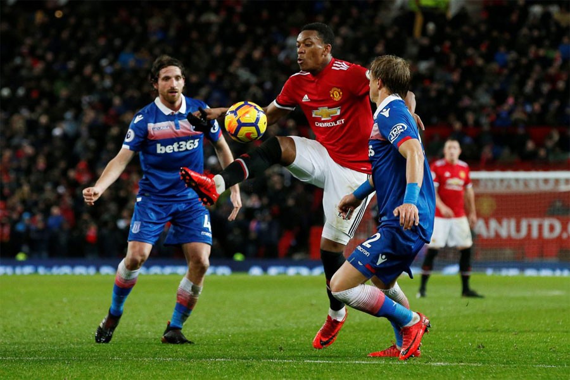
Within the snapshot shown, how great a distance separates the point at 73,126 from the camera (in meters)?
47.6

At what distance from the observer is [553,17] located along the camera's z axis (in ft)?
165

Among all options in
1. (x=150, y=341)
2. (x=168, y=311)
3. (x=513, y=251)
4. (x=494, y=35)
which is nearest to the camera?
(x=150, y=341)

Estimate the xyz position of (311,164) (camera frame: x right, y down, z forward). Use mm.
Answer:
(224, -218, 14469)

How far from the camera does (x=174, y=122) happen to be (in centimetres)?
1631

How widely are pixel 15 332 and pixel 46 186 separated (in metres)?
26.4

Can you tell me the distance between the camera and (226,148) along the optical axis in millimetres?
16609

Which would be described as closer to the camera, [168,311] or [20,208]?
[168,311]

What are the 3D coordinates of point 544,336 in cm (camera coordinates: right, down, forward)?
(248, 140, 1628)

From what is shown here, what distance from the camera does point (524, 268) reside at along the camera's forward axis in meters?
39.1

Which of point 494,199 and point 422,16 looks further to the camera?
point 422,16

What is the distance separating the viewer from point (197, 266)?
1636 cm

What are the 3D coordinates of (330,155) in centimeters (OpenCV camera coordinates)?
(40, -30, 1490)

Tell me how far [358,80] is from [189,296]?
301 centimetres

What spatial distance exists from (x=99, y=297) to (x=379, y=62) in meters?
15.2

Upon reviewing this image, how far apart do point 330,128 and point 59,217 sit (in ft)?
95.4

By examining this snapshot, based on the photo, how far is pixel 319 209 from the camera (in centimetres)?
4228

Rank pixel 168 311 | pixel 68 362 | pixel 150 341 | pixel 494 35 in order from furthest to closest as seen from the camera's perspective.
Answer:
1. pixel 494 35
2. pixel 168 311
3. pixel 150 341
4. pixel 68 362

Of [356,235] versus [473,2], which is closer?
[356,235]

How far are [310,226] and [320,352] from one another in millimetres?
27381

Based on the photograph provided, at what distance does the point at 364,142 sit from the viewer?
15.0m

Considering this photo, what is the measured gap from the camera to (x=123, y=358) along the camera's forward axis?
13305mm

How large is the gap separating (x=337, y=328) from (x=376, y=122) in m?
2.89
